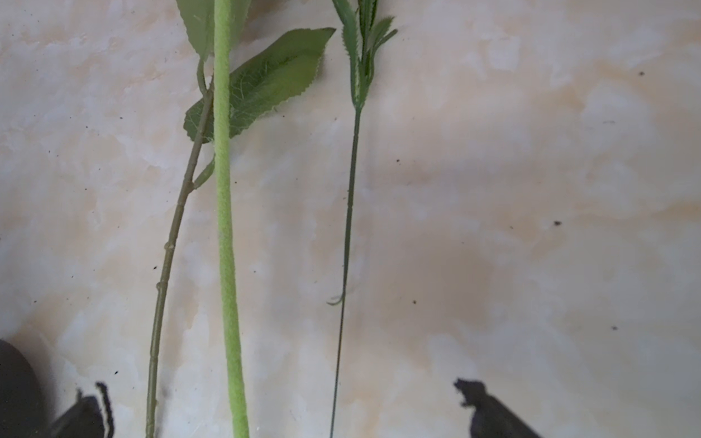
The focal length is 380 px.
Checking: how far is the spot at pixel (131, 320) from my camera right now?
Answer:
About 19.0 cm.
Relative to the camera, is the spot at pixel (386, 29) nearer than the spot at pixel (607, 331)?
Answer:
No.
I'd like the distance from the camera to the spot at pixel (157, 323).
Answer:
It's 17.7 cm away.
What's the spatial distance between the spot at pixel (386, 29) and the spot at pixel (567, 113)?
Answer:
Roughly 9.2 cm in a straight line.
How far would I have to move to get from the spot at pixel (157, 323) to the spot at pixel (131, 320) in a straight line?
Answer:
Approximately 2.7 cm.
